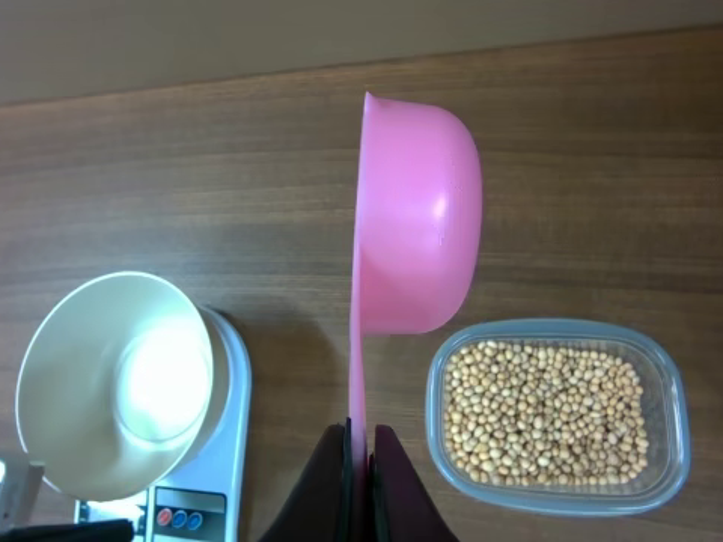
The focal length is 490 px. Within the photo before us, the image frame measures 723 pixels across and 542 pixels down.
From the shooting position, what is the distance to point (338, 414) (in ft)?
1.373

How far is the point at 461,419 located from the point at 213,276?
279 mm

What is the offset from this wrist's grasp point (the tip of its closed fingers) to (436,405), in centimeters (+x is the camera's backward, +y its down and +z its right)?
(-23.9, 5.7, 5.1)

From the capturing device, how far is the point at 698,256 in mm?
391

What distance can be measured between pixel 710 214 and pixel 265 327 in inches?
15.47

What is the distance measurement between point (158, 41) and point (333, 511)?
552mm

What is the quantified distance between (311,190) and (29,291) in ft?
1.082

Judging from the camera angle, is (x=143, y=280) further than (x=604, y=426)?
Yes

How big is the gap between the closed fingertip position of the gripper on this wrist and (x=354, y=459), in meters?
0.016

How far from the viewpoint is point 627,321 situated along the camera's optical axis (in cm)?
38.9

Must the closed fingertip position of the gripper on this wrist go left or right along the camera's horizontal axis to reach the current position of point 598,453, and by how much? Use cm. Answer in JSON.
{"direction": "right", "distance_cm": 16.2}

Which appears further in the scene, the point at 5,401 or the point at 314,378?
the point at 5,401

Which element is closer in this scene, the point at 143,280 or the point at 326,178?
the point at 143,280

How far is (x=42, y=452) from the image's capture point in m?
0.364

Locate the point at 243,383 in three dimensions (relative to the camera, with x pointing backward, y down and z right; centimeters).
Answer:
(-42.2, 9.7, -10.2)

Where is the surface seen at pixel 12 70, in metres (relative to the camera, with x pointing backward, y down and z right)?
(-0.553, -0.230, -0.399)

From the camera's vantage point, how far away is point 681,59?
0.441m

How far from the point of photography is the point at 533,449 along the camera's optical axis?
0.327 m

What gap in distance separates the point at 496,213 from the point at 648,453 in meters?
0.220

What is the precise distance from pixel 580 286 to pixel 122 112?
0.530m

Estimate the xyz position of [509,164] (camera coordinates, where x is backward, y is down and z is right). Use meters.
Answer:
(-0.448, -0.098, 0.136)

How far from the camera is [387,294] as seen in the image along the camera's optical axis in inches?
4.10

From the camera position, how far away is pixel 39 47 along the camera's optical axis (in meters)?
0.515

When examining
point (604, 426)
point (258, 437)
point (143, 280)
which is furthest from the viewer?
point (258, 437)

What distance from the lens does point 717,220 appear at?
396 mm

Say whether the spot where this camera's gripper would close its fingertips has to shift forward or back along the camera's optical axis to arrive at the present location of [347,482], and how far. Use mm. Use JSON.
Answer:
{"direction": "back", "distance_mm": 24}

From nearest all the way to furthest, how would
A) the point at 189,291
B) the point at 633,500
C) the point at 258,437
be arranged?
1. the point at 633,500
2. the point at 258,437
3. the point at 189,291
